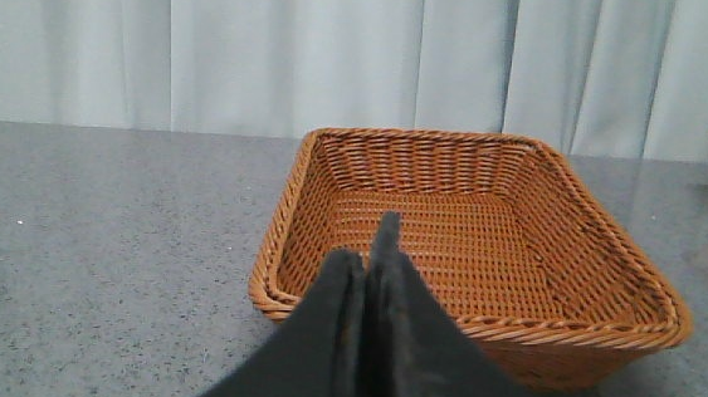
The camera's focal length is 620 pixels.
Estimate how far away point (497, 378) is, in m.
0.075
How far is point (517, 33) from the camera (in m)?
0.751
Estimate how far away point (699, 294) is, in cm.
48.5
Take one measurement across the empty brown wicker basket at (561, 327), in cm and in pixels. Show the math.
True size ~ 26.5 cm
Edges: (281, 198), (684, 302)
Apparent size = sqrt((684 - 281)**2 + (302 - 198)**2) = 416 px
